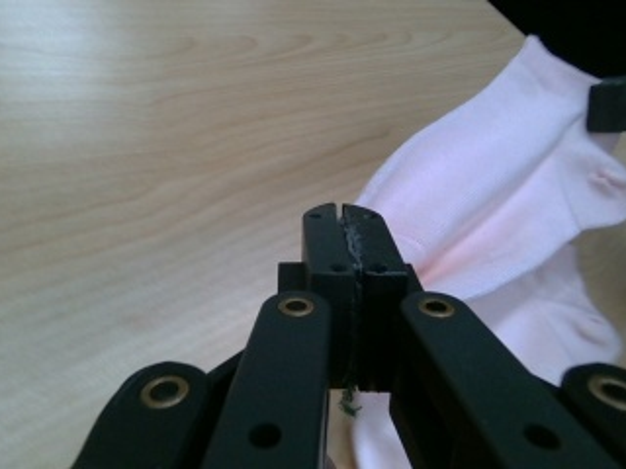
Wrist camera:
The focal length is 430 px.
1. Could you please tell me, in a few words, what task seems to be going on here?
Handling or folding fabric
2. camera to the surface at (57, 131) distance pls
~174 mm
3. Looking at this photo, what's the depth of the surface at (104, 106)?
~192 mm
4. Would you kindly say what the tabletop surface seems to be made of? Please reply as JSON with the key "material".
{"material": "wood or wood-look laminate"}
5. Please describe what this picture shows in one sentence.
A black robotic gripper with closed jaws is over a light wood-grain table beside a pale pink piece of fabric, with another dark object touching the fabric at the right edge.
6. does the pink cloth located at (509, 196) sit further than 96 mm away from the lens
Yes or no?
yes
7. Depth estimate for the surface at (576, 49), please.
~532 mm
